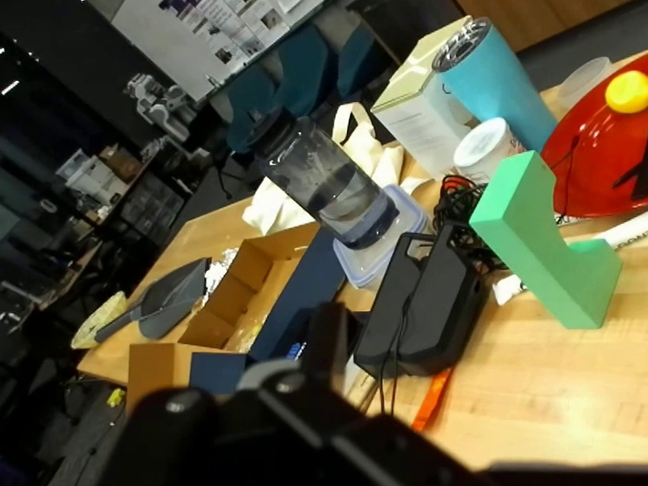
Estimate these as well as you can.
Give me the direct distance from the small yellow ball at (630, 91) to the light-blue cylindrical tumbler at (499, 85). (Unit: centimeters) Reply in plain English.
A straight line from the small yellow ball at (630, 91) to the light-blue cylindrical tumbler at (499, 85) would be 14.9 centimeters long.

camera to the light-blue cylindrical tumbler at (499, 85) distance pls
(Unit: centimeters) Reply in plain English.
The light-blue cylindrical tumbler at (499, 85) sits 70.0 centimeters from the camera.

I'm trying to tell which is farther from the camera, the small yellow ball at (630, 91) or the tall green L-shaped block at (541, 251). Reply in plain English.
When the small yellow ball at (630, 91) and the tall green L-shaped block at (541, 251) are compared by camera distance, the farther is the small yellow ball.

